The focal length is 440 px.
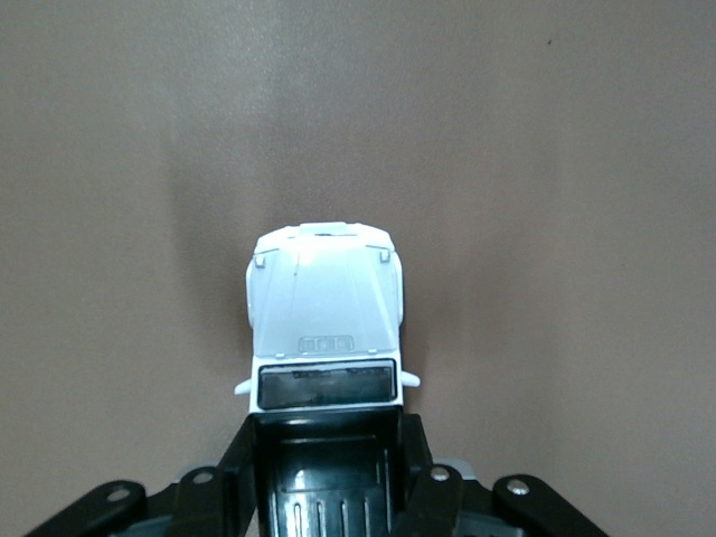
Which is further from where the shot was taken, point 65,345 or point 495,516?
point 65,345

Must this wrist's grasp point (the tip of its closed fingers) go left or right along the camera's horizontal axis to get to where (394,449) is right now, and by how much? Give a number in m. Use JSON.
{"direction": "right", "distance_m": 0.020}

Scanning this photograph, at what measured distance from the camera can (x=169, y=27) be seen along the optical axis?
151 millimetres

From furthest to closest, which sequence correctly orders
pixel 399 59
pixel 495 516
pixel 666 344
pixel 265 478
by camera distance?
1. pixel 666 344
2. pixel 399 59
3. pixel 265 478
4. pixel 495 516

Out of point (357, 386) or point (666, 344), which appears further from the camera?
point (666, 344)

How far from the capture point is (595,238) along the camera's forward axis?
0.556 ft

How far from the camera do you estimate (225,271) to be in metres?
0.162

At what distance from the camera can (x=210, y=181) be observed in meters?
0.158

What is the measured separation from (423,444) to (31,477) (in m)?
0.153

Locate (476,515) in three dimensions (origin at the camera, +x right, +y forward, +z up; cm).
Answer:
(2.8, 10.5, -5.9)

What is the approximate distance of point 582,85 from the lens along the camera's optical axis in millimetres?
162

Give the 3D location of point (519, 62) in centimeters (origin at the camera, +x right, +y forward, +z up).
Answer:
(5.8, 15.9, 7.8)

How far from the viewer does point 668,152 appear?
6.57 inches

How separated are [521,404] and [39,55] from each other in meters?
0.221

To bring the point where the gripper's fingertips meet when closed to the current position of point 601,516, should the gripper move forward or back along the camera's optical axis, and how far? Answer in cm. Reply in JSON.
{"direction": "forward", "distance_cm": 2.0}

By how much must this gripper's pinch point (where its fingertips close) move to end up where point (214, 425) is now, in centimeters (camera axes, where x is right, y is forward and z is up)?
(-4.7, 0.5, 0.2)

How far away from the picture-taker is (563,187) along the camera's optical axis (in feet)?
0.545

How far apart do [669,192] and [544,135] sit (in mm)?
56

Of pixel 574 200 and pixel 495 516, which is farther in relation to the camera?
pixel 574 200

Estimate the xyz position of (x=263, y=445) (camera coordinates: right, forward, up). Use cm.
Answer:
(-2.9, 12.6, -5.0)

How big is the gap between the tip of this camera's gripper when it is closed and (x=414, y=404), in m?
0.034

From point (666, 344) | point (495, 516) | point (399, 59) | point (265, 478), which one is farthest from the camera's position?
point (666, 344)

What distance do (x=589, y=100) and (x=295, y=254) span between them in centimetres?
12.5

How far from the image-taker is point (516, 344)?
0.173 metres

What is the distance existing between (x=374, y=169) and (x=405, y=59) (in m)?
0.041

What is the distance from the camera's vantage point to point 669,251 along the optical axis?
0.564 feet

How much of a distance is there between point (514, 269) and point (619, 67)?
0.085 m
